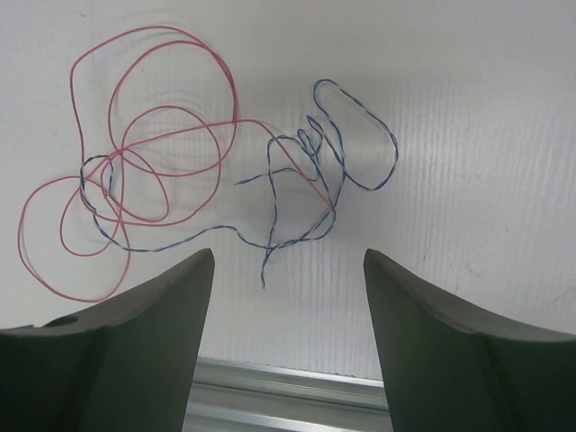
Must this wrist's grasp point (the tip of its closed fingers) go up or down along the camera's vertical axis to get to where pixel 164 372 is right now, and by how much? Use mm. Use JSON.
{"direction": "down", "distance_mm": 24}

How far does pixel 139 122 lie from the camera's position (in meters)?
0.221

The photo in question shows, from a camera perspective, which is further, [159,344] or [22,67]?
[22,67]

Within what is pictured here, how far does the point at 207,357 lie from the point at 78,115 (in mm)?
186

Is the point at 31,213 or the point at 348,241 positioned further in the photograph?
the point at 31,213

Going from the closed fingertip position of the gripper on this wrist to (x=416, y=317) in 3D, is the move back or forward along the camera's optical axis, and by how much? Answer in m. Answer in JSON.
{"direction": "back", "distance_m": 0.059}

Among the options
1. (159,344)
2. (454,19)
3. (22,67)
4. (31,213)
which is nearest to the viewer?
(159,344)

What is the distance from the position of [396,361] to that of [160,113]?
0.629 feet

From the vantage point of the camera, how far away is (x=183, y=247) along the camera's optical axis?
23.4 cm

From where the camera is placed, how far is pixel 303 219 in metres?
0.215

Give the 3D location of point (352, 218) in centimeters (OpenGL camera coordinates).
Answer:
(3.8, 0.2, -21.0)

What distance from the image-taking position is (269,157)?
0.211 m

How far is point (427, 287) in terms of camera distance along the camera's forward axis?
0.331 feet

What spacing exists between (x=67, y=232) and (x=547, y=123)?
305mm

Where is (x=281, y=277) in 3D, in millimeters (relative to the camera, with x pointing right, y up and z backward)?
(-5, -37, -226)

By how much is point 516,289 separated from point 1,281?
35.9 centimetres

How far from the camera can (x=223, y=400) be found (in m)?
0.256

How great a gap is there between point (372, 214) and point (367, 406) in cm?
13.3

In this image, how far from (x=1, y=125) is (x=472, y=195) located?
1.008 feet

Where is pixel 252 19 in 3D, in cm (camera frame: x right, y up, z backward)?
(-2.1, 11.4, -19.6)

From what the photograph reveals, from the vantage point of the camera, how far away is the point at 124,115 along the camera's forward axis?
8.72 inches

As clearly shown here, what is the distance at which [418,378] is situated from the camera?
0.290ft

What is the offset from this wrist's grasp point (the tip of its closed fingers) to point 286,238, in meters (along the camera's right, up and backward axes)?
(0.000, 0.007, -0.070)

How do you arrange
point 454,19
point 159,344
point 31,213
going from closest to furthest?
1. point 159,344
2. point 454,19
3. point 31,213

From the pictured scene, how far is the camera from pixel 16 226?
0.834ft

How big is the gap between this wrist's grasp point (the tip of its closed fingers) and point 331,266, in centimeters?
7.5
